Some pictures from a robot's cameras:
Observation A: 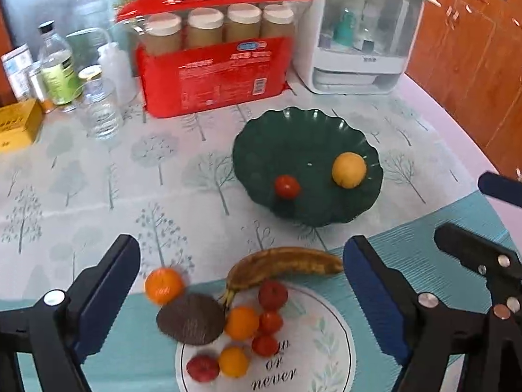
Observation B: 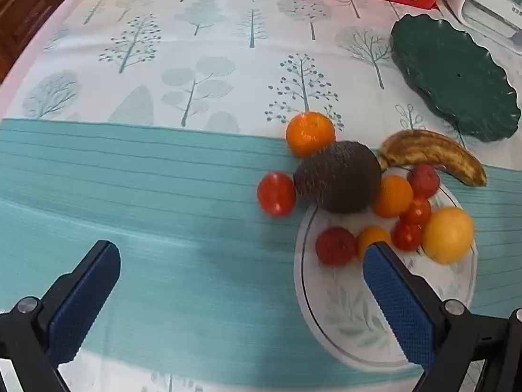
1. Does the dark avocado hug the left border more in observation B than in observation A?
No.
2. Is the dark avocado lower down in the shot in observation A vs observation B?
Yes.
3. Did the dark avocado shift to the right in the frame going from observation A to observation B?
Yes.
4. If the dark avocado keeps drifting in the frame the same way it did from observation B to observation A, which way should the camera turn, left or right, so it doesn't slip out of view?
Left.
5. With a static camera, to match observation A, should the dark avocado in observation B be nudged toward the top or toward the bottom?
Toward the bottom.
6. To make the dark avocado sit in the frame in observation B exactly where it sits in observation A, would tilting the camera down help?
No.
